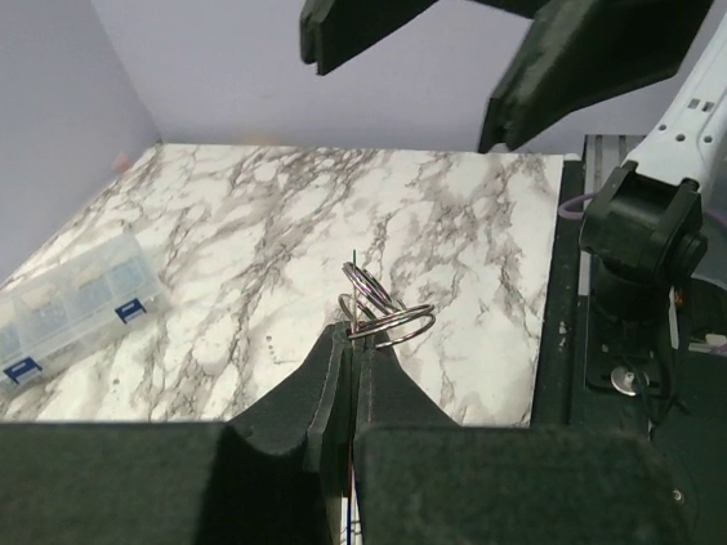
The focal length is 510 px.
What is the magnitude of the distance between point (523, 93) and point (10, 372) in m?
0.595

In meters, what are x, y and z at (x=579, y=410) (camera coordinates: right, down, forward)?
(0.184, 0.117, 0.421)

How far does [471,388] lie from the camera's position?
45.5cm

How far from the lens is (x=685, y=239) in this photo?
1.203 ft

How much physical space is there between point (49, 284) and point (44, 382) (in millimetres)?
119

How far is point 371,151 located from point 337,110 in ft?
0.291

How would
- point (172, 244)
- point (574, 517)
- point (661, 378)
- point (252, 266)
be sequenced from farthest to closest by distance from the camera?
1. point (172, 244)
2. point (252, 266)
3. point (661, 378)
4. point (574, 517)

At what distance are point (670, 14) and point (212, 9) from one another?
29.73 inches

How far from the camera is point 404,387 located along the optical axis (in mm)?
95

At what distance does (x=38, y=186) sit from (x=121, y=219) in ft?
0.413

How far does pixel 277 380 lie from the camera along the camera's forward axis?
1.644ft

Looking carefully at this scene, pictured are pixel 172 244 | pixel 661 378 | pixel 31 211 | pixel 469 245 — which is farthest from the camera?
pixel 31 211

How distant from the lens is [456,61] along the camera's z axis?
67.6cm

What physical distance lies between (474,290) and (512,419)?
0.504ft

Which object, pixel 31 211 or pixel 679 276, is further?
pixel 31 211

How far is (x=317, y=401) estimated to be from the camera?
0.087 meters

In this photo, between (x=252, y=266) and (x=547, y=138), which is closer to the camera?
(x=252, y=266)

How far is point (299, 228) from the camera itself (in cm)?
66.9

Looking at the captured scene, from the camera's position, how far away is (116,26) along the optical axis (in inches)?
32.04

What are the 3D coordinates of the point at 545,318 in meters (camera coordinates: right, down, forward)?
(0.182, 0.046, 0.497)

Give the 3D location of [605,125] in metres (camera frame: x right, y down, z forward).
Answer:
(0.330, -0.200, 0.674)

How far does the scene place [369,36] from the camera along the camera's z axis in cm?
14.0

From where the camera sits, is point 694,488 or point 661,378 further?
point 661,378
